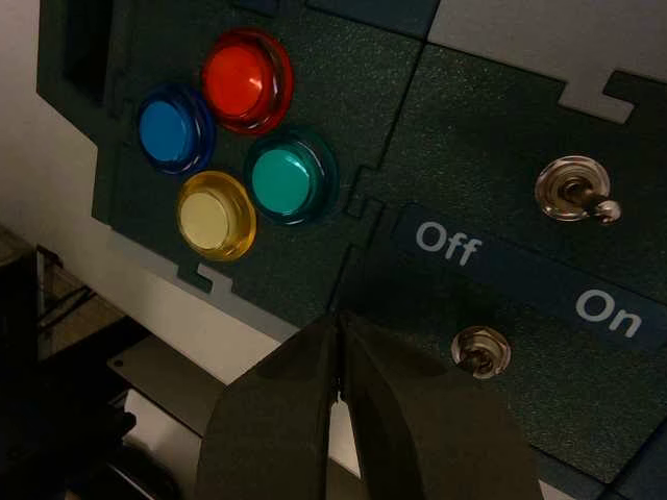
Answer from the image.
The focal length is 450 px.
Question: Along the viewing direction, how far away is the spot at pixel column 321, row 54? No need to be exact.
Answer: Around 13 centimetres

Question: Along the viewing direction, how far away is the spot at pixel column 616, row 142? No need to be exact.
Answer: Around 11 centimetres

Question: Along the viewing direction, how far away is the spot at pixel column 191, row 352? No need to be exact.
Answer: Around 30 centimetres

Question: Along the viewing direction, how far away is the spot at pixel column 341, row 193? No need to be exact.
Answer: Around 14 centimetres

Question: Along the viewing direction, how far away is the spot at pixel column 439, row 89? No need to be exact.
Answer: Around 12 centimetres

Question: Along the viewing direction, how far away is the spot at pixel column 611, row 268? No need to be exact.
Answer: Around 12 centimetres

